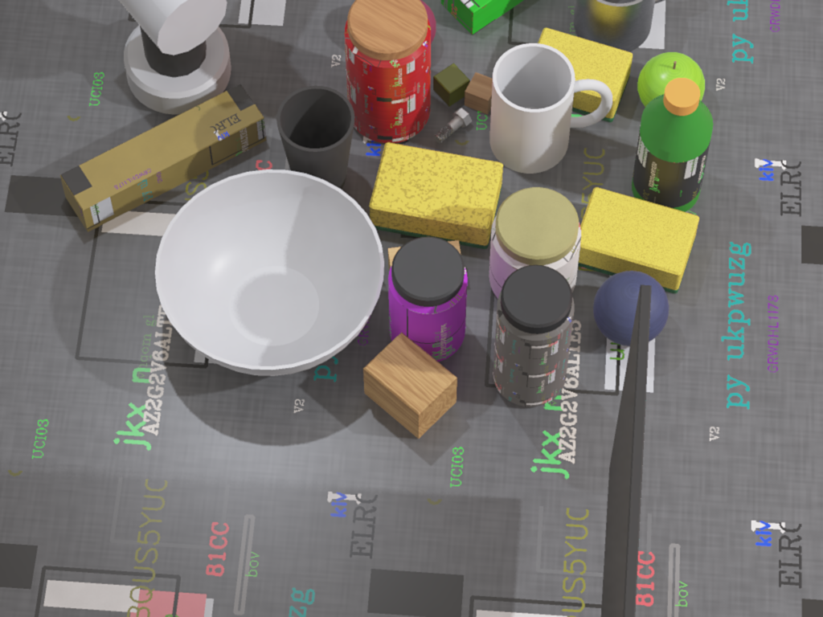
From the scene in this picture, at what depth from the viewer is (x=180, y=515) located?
6.747 ft

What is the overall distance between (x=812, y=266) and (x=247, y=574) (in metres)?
0.57

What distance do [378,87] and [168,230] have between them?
0.738 feet

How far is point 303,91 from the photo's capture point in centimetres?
214.0

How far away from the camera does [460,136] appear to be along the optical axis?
2.23m

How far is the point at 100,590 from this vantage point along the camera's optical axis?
202.5 cm

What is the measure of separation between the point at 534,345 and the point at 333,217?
251 mm

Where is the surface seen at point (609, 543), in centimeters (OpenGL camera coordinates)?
(15.3, -18.2, -188.2)

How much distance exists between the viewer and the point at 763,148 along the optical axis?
222.6 centimetres

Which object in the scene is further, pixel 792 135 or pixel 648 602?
pixel 792 135

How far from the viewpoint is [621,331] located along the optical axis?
2.09 metres

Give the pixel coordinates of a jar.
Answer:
[388, 67]

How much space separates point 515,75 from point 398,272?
26.3cm

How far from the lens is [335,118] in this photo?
2.17m

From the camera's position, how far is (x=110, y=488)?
206.8cm

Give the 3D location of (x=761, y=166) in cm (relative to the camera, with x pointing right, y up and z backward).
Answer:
(31.8, 12.9, -221.7)

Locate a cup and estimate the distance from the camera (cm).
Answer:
(317, 132), 219.2 cm

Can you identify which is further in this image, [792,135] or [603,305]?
[792,135]
